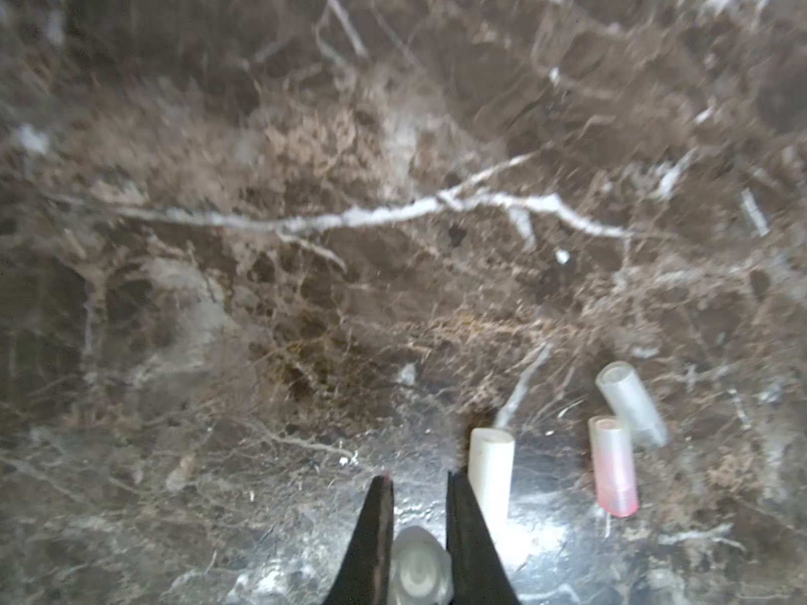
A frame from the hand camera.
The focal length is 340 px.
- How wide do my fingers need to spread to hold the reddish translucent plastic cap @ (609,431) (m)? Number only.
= 0.015
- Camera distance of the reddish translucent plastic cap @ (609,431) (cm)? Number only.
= 14.2
